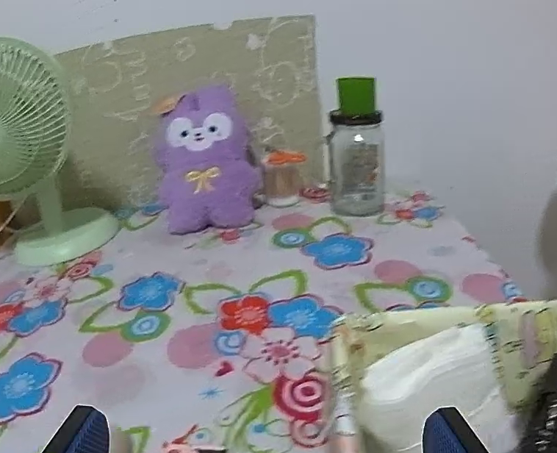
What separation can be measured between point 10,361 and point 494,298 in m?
0.486

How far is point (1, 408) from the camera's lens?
317mm

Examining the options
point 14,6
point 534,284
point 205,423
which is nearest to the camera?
point 205,423

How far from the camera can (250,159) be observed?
0.651 meters

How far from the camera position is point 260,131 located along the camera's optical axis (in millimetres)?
714

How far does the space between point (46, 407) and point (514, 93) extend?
81.3 centimetres

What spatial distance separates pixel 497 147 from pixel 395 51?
0.819ft

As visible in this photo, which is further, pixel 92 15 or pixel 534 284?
pixel 534 284

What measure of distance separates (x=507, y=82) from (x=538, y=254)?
0.357m

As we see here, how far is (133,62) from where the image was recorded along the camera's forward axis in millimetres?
657

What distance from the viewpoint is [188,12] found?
0.634m

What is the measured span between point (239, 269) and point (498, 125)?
0.533m

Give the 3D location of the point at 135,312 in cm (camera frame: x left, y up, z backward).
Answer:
(14.7, -8.5, -44.2)

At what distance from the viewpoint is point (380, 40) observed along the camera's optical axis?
0.664 meters

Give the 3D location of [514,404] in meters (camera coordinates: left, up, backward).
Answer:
(-0.158, -0.112, -0.253)

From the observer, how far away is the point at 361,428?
0.202 meters

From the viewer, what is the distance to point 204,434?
289 millimetres

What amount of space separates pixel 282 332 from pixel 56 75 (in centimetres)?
38.9

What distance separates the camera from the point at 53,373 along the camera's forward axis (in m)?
0.360

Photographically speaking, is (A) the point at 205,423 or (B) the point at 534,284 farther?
(B) the point at 534,284

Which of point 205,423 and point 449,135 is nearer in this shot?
point 205,423

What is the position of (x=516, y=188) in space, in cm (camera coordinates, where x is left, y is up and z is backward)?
(-44.5, 8.3, -76.6)

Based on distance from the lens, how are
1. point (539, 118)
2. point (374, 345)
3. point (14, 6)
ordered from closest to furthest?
point (374, 345) < point (14, 6) < point (539, 118)
